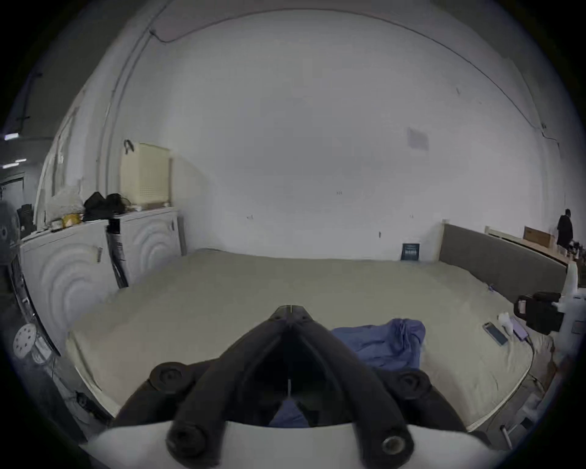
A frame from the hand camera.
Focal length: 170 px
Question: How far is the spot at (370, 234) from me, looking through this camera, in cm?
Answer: Estimated at 121.0 cm.

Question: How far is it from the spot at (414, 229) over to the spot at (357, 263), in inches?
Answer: Roughly 23.4 in.

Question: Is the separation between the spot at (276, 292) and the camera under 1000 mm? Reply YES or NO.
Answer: YES.

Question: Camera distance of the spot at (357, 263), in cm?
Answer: The camera is 110.4 cm from the spot at (357, 263).

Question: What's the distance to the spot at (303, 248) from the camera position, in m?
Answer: That's 1.259 m.

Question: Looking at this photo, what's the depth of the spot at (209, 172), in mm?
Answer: Close to 1197 mm.

